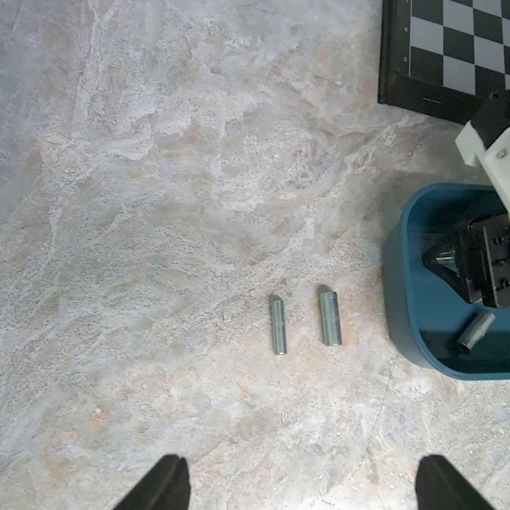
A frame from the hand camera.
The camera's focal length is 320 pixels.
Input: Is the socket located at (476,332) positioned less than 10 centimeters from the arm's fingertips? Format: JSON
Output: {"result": false}
